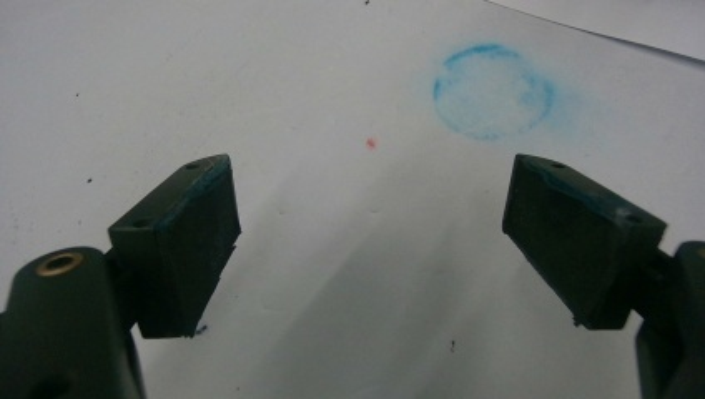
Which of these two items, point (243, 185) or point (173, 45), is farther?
point (173, 45)

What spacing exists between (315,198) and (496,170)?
0.068 metres

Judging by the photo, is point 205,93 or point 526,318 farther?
point 205,93

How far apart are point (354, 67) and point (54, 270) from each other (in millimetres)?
136

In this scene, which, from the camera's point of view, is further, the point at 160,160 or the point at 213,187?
the point at 160,160

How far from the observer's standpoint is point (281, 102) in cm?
16.6

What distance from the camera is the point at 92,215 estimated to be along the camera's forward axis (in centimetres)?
15.9

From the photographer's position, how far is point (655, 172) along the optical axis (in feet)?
0.393

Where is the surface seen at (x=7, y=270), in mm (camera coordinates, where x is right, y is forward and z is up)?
(-149, 155, -30)

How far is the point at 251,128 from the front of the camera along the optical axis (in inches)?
6.41

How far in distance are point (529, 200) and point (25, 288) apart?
0.105m

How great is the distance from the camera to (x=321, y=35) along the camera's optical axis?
0.590ft

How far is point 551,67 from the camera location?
14.5 cm

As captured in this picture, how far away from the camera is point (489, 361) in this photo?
0.106 metres

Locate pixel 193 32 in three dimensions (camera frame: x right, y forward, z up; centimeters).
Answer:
(-9.0, 20.2, 9.5)

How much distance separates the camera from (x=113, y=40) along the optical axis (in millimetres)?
215

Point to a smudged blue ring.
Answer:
[493,92]

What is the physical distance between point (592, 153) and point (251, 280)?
130 millimetres
